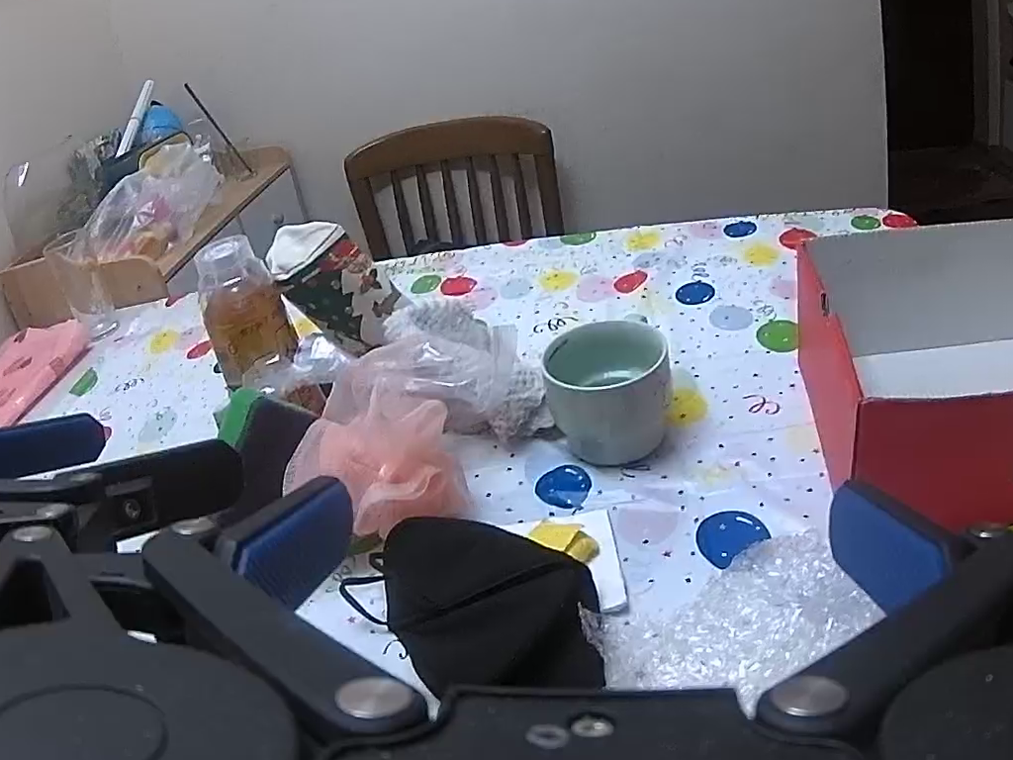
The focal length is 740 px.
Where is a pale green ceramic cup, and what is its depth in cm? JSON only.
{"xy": [608, 392], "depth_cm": 46.4}
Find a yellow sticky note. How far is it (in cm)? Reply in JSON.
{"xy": [564, 537], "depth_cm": 42.9}
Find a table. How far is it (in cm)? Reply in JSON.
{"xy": [710, 273], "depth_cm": 74.3}
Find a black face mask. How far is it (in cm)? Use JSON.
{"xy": [480, 597], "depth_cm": 39.3}
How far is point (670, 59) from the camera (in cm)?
141.8
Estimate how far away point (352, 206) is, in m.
1.536
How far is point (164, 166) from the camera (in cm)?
109.1
